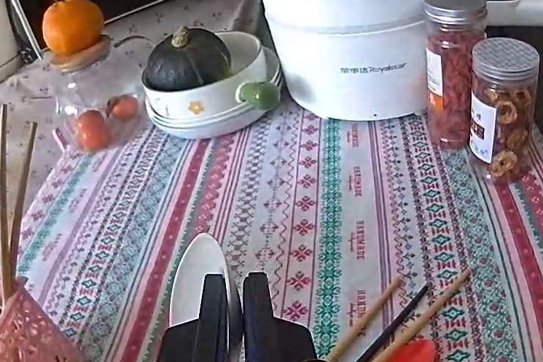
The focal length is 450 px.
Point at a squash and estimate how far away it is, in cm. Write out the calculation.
Position in the image: (206, 76)
Edges: (143, 70), (226, 48)
Span in the image = √((226 − 143)² + (70 − 48)²) = 86 px
Real span ≈ 10.0 cm
Distance from the camera = focal length × real span ÷ span in the image = 450 × 10.0 ÷ 86 = 52.3 cm
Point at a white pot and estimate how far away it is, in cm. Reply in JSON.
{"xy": [352, 39], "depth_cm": 39.7}
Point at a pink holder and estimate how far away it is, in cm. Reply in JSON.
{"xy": [2, 345], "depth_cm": 24.3}
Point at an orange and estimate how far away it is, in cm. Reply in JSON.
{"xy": [73, 24], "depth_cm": 49.8}
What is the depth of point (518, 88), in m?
0.29
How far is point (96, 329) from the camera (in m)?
0.35
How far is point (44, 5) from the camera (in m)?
0.58
